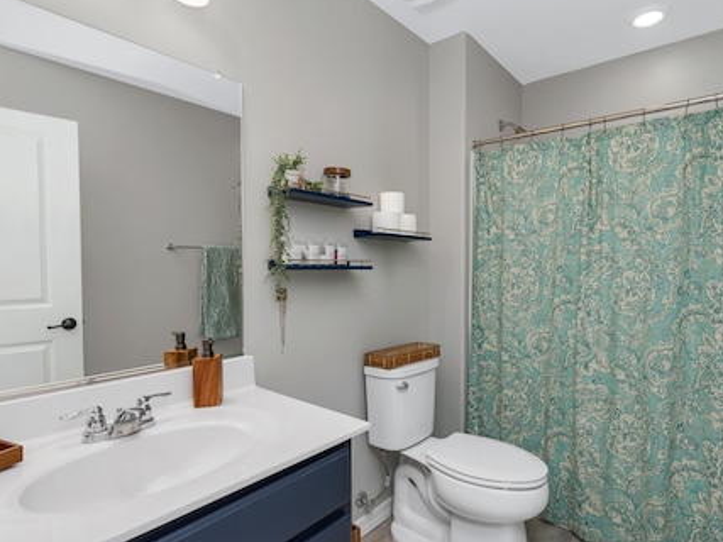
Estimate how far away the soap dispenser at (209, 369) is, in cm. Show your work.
Edges: (206, 338), (208, 407)
True span ≈ 20.8 cm
Apparent span = √((208 - 206)² + (407 - 338)²) = 69 px
Focal length ≈ 440 px
Depth = focal length · true span / apparent span = 440 · 20.8 / 69 = 132.6 cm
